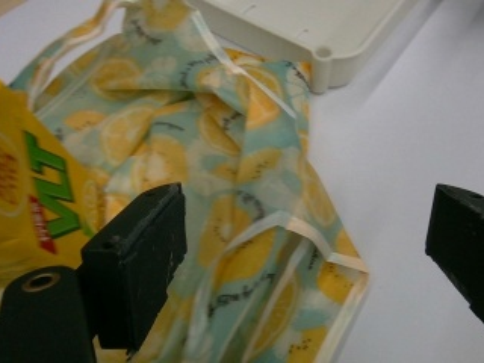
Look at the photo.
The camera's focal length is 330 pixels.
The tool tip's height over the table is 0.10 m.
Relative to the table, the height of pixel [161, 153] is 0.04 m.
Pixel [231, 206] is 0.05 m above the table.
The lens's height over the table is 0.20 m.
